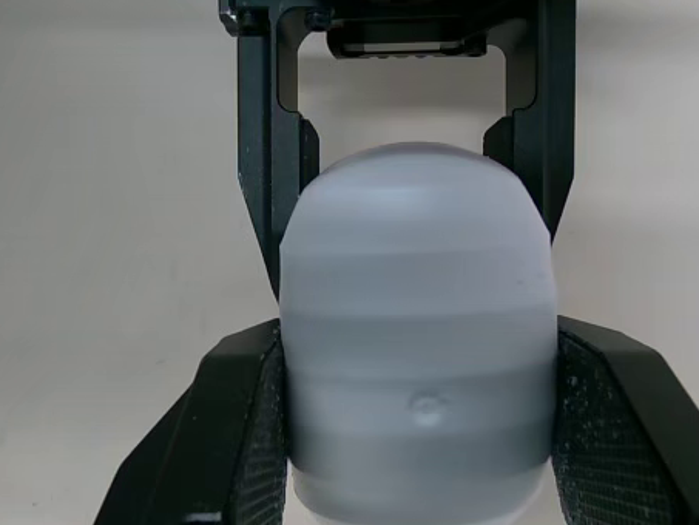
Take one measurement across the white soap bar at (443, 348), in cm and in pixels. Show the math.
True size ≈ 3.9 cm
Edge pixels: (284, 348), (556, 348)
Size in pixels = 556 - 284 = 272 px
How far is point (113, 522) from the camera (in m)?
0.061
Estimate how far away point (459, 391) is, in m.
0.080
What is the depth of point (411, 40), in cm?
14.5
